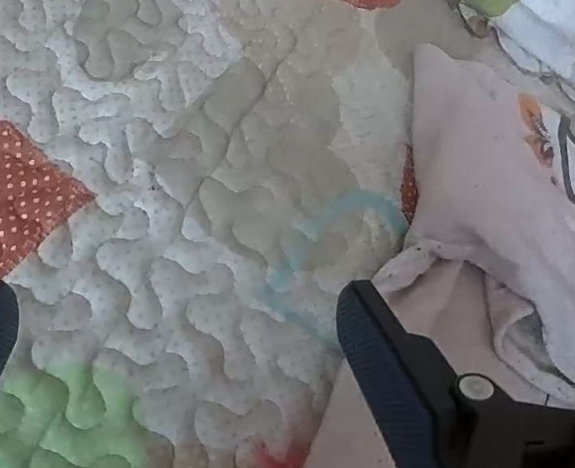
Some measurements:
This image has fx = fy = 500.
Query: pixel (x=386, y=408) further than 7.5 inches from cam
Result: No.
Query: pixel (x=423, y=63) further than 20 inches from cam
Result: No.
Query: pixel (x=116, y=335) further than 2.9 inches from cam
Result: Yes.
